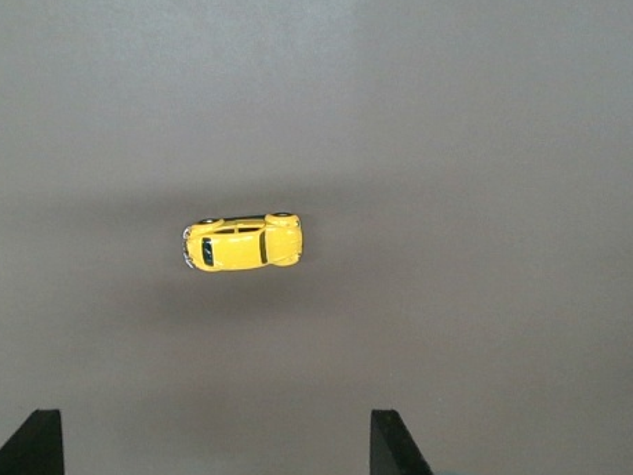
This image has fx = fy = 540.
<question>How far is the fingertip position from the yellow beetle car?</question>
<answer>30.7 cm</answer>
